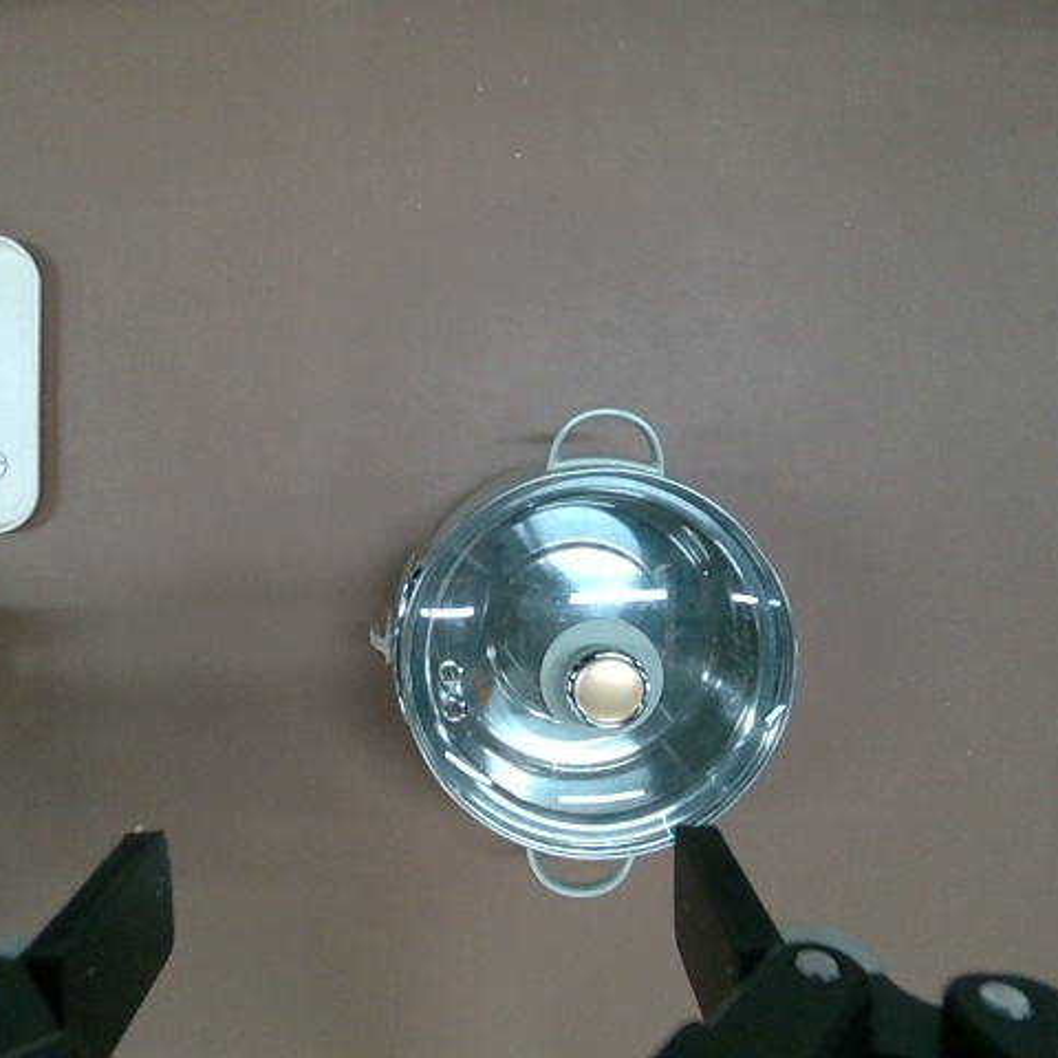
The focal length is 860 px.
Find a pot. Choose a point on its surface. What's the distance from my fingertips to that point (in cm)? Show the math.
Where the fingertips would meet: at (422, 843), depth ≈ 16.4 cm
Pot: at (605, 673), depth ≈ 46.8 cm
Ahead = object depth - fingertip depth = 46.8 - 16.4 = 30.4 cm
Right of the fingertips ≈ 8.0 cm
Down from the fingertips ≈ 1.7 cm
Total distance = √(ahead² + right² + down²) = √(30.4² + 8.0² + 1.7²) = 31.5 cm
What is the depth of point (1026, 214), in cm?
61.9
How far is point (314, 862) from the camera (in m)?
0.661
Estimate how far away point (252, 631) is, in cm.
64.8
